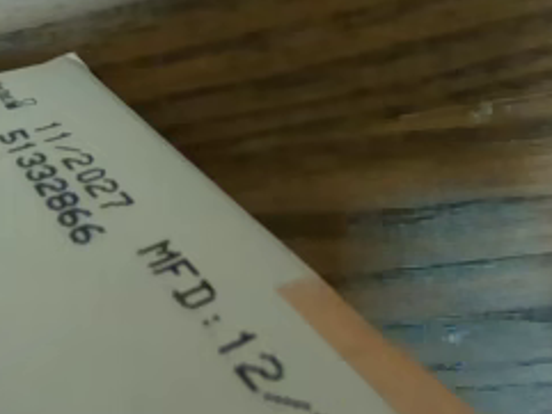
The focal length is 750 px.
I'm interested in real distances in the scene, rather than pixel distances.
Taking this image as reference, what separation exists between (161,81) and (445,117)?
3.2 centimetres

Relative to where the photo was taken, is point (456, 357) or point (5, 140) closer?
point (5, 140)

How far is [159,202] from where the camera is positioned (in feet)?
0.22

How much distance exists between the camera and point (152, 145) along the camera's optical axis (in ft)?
0.24

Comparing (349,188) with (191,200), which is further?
(349,188)

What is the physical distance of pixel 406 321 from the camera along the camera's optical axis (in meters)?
0.10

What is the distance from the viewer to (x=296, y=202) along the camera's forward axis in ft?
0.30

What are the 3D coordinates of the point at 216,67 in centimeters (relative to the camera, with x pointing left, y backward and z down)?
(0.7, -8.1, -1.6)

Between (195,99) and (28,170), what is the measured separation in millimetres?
22

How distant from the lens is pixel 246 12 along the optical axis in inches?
3.06

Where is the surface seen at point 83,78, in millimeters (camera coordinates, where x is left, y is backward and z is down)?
(21, -80, -14)

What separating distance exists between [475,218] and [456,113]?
0.049ft

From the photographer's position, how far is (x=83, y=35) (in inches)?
3.12

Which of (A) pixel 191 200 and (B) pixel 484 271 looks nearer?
(A) pixel 191 200

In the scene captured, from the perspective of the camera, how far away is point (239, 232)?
0.07m

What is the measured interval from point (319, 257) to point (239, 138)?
20mm

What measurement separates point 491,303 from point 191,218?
0.05m

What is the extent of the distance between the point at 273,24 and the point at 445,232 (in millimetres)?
34

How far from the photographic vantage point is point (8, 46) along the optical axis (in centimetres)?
8.0

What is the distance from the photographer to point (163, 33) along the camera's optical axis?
79mm

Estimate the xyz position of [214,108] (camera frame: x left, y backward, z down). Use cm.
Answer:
(0.7, -8.4, -1.1)
